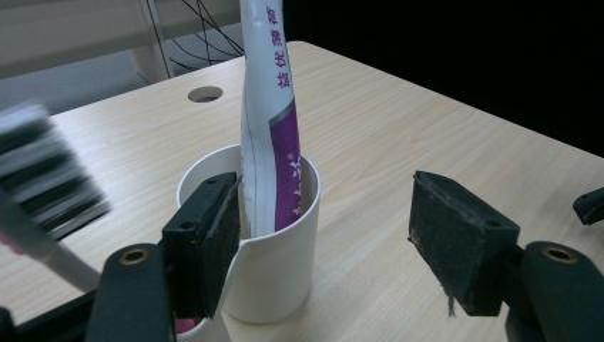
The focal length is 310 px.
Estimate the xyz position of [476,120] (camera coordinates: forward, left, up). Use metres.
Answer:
(0.402, -0.228, 0.067)

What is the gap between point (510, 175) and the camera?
0.320 meters

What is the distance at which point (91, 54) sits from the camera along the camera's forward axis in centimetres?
113.7

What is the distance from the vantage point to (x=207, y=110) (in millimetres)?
413

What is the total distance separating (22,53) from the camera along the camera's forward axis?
39.96 inches

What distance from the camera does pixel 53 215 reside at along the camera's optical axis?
6.0cm

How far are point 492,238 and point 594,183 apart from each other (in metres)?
0.359

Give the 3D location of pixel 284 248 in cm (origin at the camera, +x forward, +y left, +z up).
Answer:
(15.3, 0.9, -3.8)

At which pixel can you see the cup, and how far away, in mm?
[281, 262], 160 mm

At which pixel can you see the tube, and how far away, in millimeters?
(268, 120), 164 millimeters

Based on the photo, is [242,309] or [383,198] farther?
[383,198]

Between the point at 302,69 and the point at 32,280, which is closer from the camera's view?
the point at 32,280

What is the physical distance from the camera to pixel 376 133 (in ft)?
1.235

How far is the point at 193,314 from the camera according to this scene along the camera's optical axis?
0.236 feet

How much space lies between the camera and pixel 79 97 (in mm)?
1533

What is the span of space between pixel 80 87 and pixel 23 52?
0.631m

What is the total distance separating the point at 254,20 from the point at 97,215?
0.382 ft

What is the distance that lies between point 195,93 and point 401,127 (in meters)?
0.296

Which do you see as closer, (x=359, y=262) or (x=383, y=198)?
(x=359, y=262)
